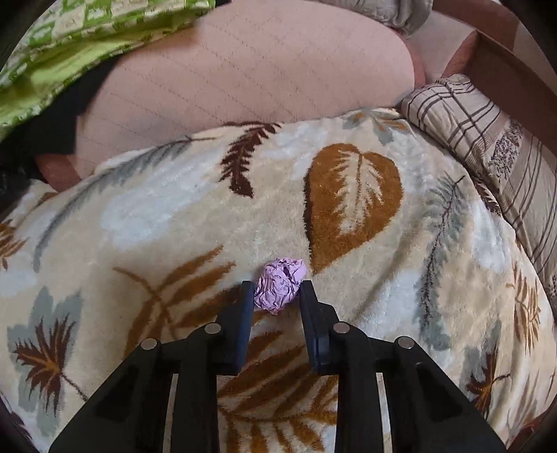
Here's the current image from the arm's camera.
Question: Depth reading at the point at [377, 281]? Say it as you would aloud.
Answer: fourteen centimetres

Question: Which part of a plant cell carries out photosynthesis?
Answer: The chloroplast

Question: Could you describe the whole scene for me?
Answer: A cream blanket with brown, rust and grey-blue leaf prints is spread over what looks like a sofa or bed, with a pink quilted surface behind it. A green patterned cloth is at the upper left and striped, patterned fabric is at the right. In the foreground, two dark gripper fingers sit on either side of a small crumpled pinkish-purple ball.

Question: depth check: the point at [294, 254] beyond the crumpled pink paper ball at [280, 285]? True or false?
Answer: true

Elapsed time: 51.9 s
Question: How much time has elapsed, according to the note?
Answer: 51.9 s

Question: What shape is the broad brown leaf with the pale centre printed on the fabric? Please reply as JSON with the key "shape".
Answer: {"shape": "heart"}

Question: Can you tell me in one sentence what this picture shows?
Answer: A dark two-fingered gripper is positioned around a small crumpled pinkish-purple ball on a soft blanket printed with brown and grey leaves.

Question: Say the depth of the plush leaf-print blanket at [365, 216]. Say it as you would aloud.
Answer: seventeen centimetres

